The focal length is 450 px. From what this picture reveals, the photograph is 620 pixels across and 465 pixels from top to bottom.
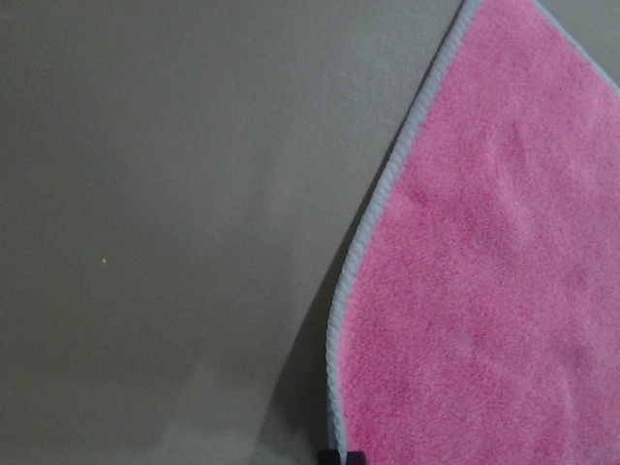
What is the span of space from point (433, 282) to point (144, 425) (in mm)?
128

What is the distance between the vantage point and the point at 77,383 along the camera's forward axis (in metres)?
0.146

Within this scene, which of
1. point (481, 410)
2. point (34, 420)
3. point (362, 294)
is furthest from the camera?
point (481, 410)

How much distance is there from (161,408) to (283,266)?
66 mm

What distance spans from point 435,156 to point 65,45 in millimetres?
148

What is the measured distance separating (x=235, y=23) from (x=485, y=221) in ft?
0.457

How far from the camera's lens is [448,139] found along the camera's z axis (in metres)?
0.203

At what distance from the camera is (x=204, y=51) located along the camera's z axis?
0.161m

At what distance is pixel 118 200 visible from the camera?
0.150 metres

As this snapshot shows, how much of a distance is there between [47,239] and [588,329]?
0.853ft

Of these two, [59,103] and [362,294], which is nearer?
[59,103]

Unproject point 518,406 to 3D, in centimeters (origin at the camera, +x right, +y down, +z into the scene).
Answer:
(10.2, 8.4, 21.9)

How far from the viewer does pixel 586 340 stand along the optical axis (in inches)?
9.58

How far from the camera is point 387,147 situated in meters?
0.193

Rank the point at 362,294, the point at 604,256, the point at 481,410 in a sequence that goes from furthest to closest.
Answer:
the point at 604,256 → the point at 481,410 → the point at 362,294

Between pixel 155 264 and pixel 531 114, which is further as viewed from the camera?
pixel 531 114

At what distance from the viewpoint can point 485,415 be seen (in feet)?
0.688

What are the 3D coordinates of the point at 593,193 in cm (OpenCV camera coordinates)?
(15.5, -2.3, 24.5)

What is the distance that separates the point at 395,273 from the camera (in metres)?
0.191

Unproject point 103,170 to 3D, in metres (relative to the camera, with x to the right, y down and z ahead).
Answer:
(-0.068, -0.021, 0.148)

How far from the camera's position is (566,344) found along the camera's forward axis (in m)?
0.236

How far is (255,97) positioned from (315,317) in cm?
8.8

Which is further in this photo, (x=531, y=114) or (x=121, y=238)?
(x=531, y=114)
